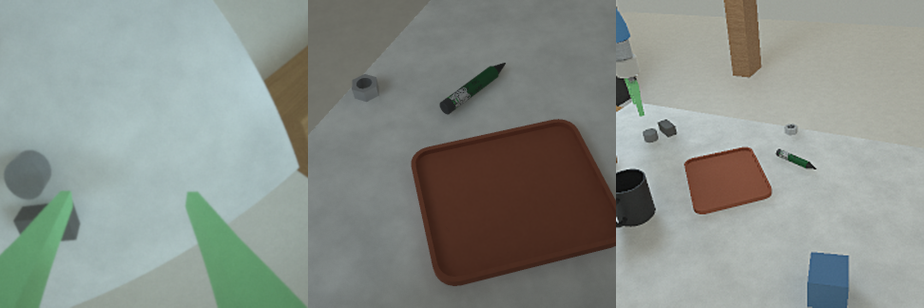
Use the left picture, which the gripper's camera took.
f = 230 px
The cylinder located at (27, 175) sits 0.17 metres from the camera.
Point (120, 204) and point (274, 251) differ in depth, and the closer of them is point (120, 204).
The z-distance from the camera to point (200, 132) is 0.20 metres.
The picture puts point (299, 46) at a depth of 1.06 metres.
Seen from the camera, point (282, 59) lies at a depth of 1.08 metres.
